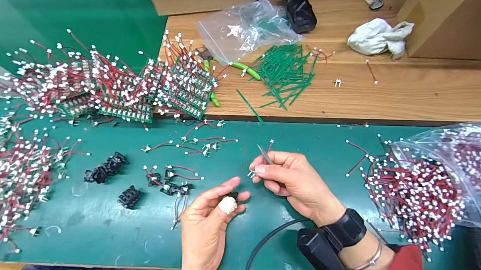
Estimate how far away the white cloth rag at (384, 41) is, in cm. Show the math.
Edges: (347, 38), (405, 48)
Real span ≈ 11.4 cm
Span in pixels = √((405 − 347)² + (48 − 38)²) = 59 px
Focal length ≈ 210 px
Distance from the camera = focal length × real span / span in pixels = 210 × 11.4 / 59 = 40.6 cm
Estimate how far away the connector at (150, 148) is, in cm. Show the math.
Edges: (141, 150), (173, 141)
Real span ≈ 6.3 cm
Span in pixels = √((173 − 141)² + (150 − 141)²) = 33 px
Distance from the camera = focal length × real span / span in pixels = 210 × 6.3 / 33 = 40.1 cm
